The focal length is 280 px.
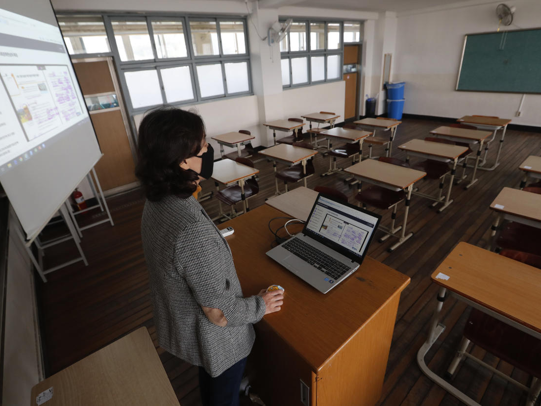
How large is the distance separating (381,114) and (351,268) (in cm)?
935

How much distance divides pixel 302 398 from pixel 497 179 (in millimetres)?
5130

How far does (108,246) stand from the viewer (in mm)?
3612

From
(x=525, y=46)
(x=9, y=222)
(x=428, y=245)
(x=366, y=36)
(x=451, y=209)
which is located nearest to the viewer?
(x=9, y=222)

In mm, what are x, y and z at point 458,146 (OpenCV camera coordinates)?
(2585, -768, 3775)

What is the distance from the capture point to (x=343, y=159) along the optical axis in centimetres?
587

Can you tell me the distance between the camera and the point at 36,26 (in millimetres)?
2150

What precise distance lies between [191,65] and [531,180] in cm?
624

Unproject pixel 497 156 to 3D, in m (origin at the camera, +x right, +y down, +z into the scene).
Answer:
(4.07, -0.84, 4.91)

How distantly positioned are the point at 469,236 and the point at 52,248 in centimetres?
515

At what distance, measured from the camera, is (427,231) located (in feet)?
11.2

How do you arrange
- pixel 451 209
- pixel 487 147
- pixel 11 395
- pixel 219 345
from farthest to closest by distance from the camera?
pixel 487 147
pixel 451 209
pixel 11 395
pixel 219 345

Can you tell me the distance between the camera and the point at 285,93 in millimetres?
6968

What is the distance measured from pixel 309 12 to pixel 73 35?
16.3 feet

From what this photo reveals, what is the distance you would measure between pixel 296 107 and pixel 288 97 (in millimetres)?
386

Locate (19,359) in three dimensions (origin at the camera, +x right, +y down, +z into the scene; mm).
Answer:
(-1387, 864, 1606)

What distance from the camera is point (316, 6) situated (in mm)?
6581

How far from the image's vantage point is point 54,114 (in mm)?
2108

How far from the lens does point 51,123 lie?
2012 mm

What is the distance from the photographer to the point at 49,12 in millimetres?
2590

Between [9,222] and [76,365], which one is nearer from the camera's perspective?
[76,365]

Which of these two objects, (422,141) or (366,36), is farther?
(366,36)

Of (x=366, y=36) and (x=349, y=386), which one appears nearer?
(x=349, y=386)
